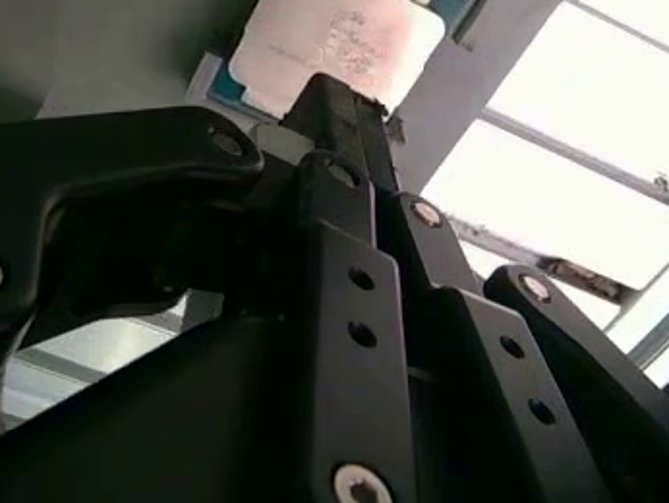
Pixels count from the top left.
Input: how far is it the point at (325,39) to the cpu at (333,28)
I need it in centimetres.
Output: 0.3 cm
Input: From the point at (26,385), how far is the point at (149,382)?
a. 23.8 cm b. 16.0 cm
Output: a
Input: What's the distance from my viewpoint to the cpu at (333,28)?
a. 36.7 cm b. 75.3 cm c. 8.7 cm d. 17.9 cm
Output: d
Input: Looking at this photo, what's the depth of the point at (385,204)?
a. 8.3 cm b. 13.0 cm
Output: b
Input: What's the length of the vector from the point at (188,95) to the point at (385,204)?
a. 8.4 cm b. 17.9 cm
Output: a
